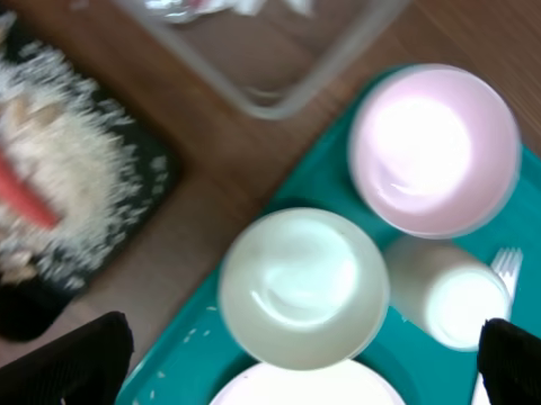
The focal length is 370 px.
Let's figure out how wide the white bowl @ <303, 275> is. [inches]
~4.7 inches
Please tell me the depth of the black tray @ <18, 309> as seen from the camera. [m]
~0.285 metres
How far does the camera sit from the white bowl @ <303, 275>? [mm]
~298 millimetres
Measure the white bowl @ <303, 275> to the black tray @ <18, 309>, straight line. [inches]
~8.9 inches
